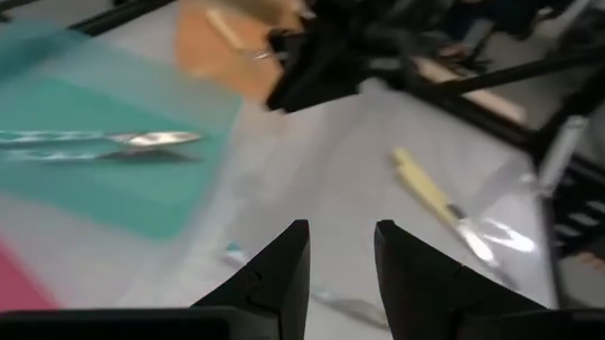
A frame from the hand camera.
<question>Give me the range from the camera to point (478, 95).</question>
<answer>74.9 cm</answer>
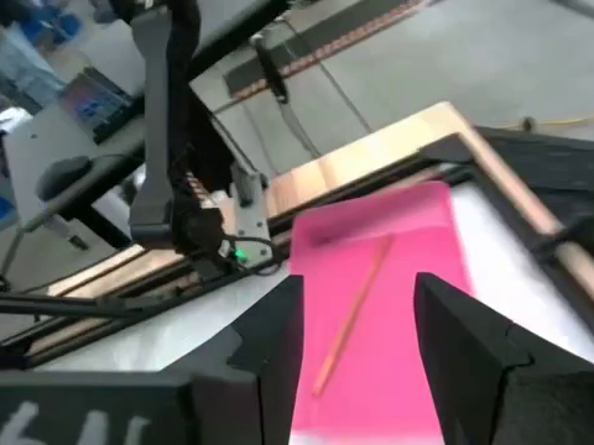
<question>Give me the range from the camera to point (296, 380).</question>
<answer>9.1 cm</answer>
